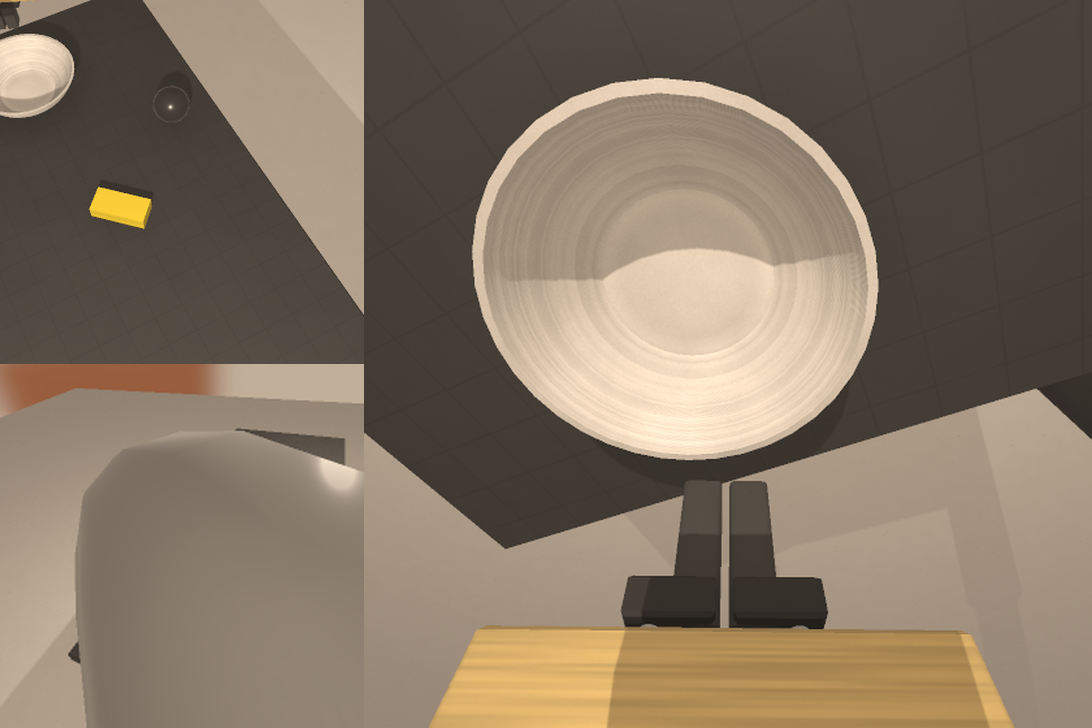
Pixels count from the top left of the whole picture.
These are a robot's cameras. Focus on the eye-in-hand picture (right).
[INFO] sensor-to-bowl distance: 15.6 centimeters
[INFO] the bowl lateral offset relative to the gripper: left 2.0 centimeters
